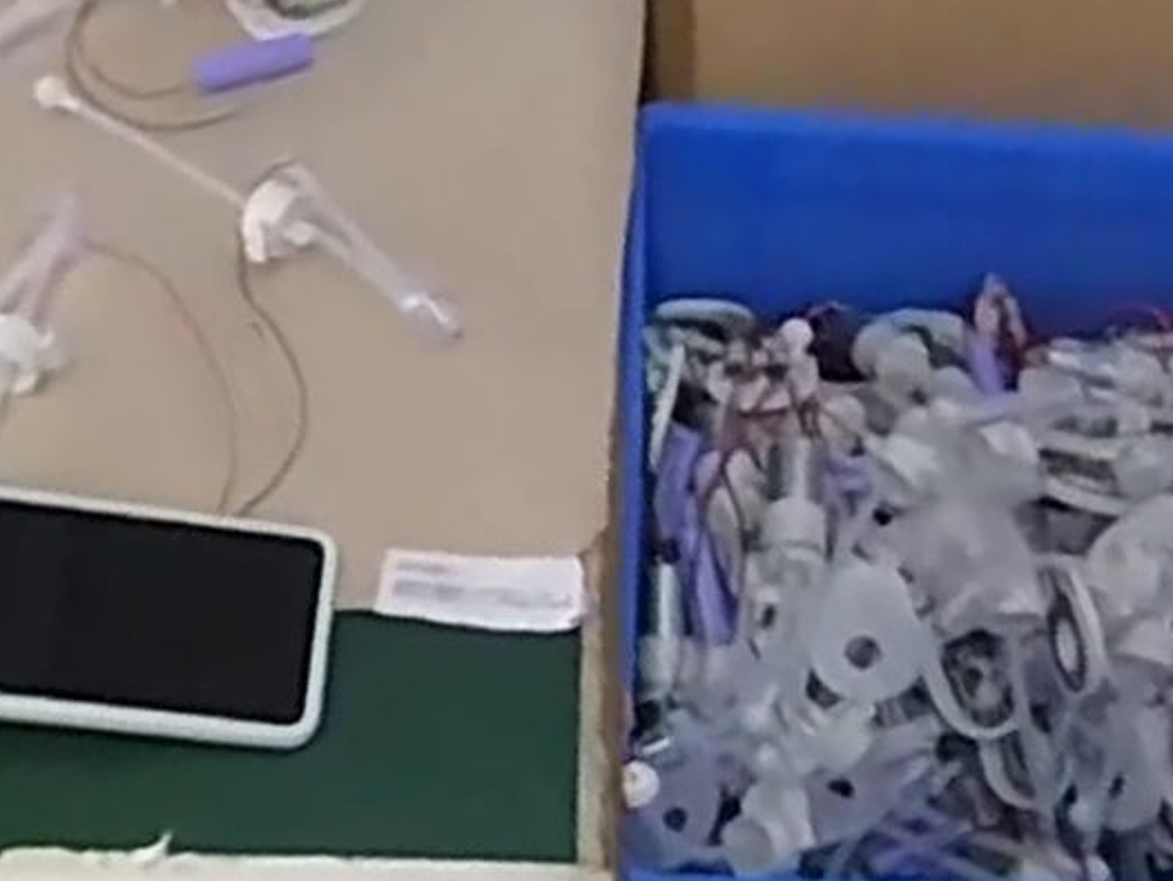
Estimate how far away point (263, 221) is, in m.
0.660
